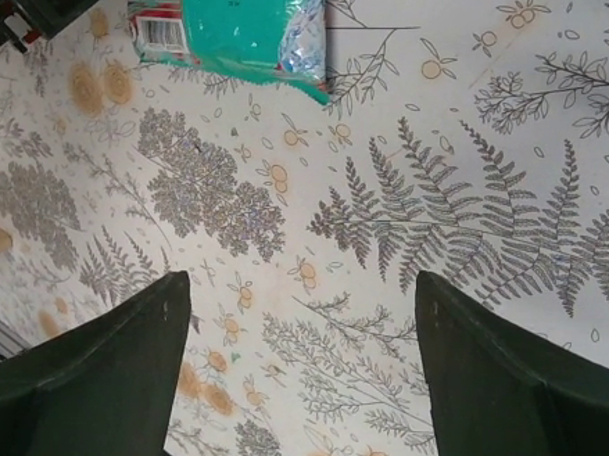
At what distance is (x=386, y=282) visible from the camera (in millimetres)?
292

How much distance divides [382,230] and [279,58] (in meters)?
0.100

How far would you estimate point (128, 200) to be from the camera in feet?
1.337

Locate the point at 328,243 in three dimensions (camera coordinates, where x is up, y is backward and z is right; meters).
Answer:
(-0.008, -0.306, 0.013)

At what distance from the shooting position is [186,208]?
14.57 inches

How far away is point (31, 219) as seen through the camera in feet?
1.699

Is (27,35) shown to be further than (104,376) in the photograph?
Yes

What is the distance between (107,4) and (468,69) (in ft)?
0.787

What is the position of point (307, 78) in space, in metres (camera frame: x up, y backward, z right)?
(0.071, -0.257, 0.001)

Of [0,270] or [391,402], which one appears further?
[0,270]

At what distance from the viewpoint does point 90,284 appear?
493 millimetres

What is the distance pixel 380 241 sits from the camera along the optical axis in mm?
284

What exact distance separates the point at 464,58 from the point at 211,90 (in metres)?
0.152

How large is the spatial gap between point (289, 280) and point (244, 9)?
0.160 metres

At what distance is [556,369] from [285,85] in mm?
228

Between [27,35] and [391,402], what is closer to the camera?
[27,35]

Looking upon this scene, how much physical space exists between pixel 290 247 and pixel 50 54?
9.47 inches

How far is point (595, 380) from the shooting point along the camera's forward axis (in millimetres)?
76

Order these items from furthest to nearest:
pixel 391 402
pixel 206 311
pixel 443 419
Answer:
pixel 206 311
pixel 391 402
pixel 443 419

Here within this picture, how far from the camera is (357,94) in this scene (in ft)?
0.853

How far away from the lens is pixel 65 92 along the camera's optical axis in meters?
0.405

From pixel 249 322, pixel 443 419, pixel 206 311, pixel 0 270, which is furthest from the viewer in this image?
pixel 0 270

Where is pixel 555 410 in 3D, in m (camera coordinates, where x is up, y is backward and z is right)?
(-0.022, -0.065, 0.030)
